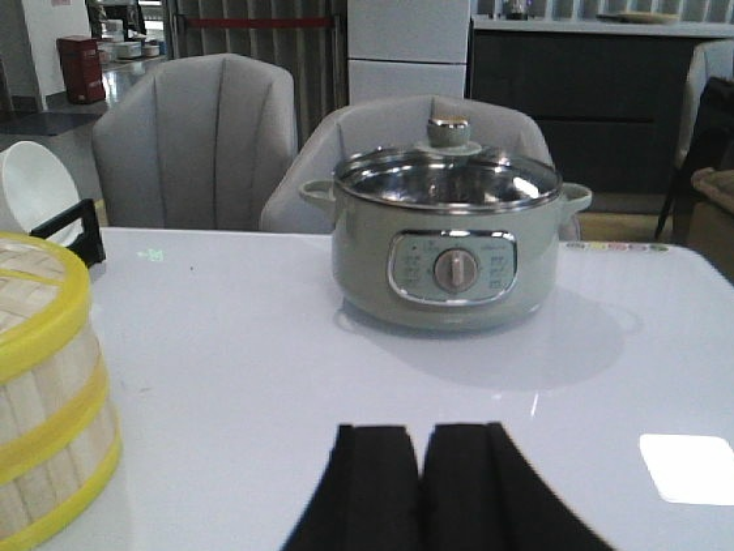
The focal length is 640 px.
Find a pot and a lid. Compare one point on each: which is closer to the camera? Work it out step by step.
Pot: at (446, 235), depth ≈ 57.2 cm
Lid: at (451, 188), depth ≈ 64.0 cm
Compare the depths: 57.2 < 64.0
Closer: pot
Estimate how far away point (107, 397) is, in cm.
45.9
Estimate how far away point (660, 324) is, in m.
0.684
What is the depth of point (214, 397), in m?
0.542
